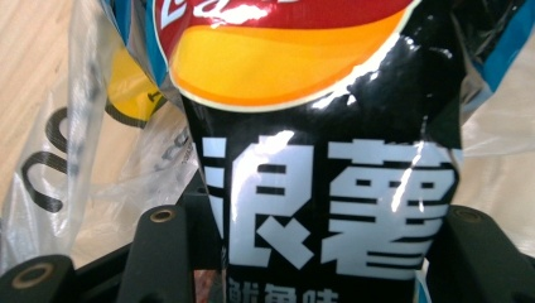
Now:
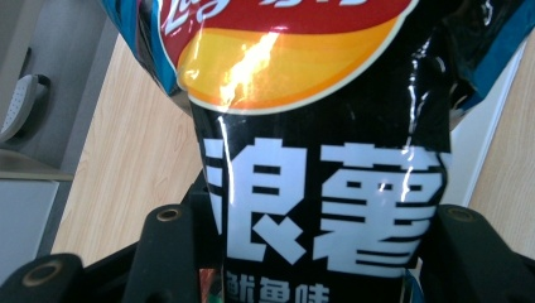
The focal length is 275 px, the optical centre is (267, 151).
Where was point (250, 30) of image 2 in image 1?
moved
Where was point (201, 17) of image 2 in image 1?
moved
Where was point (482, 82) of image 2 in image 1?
on the gripper
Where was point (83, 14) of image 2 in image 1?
out of view
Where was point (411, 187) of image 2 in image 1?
moved
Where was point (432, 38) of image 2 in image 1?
moved
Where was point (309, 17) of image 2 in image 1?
moved
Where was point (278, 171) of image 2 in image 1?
moved
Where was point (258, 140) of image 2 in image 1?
moved
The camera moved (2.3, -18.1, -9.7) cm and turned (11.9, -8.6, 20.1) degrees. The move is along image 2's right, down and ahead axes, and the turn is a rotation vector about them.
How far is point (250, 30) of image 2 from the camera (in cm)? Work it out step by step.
Match in image 1: it moved, so can't triangulate
Estimated depth ≈ 6.0 cm
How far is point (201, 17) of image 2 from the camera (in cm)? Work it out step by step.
Match in image 1: it moved, so can't triangulate
Estimated depth ≈ 6.3 cm
